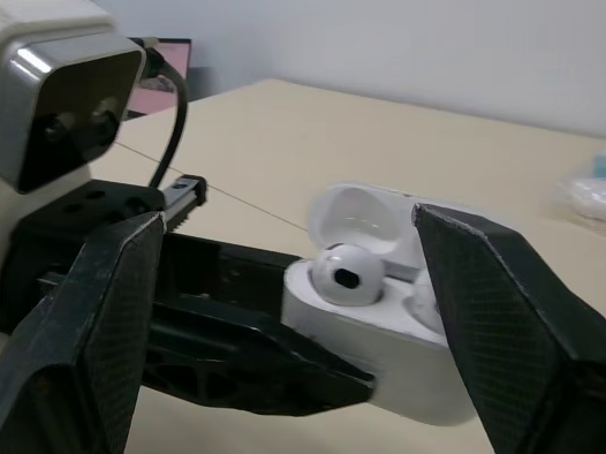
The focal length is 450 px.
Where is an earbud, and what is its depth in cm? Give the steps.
Position in the image: (348, 274)
Edges: (310, 275), (384, 275)
Size in pixels = 384 − 310 = 74 px
Real size ≈ 1.7 cm
Depth = focal length × real size / size in pixels = 450 × 1.7 / 74 = 10.3 cm
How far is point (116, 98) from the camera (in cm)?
13.5
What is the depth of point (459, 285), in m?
0.083
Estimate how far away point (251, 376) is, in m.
0.101
